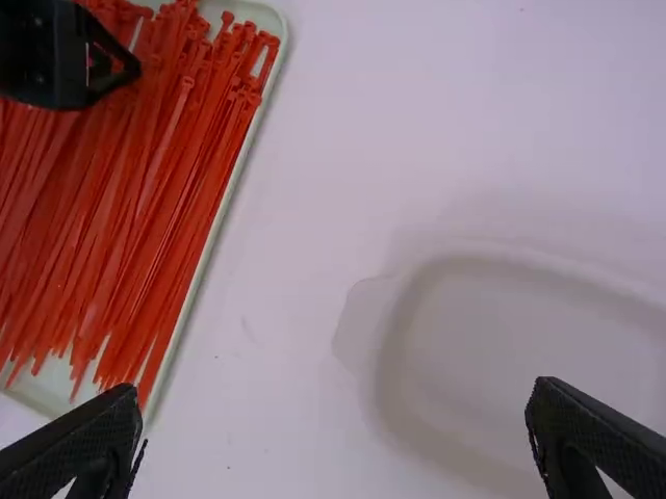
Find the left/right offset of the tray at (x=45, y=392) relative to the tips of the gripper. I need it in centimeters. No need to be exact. 24 centimeters to the left
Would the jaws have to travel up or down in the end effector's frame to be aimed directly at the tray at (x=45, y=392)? down
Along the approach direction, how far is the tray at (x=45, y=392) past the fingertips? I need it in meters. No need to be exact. ~0.18 meters
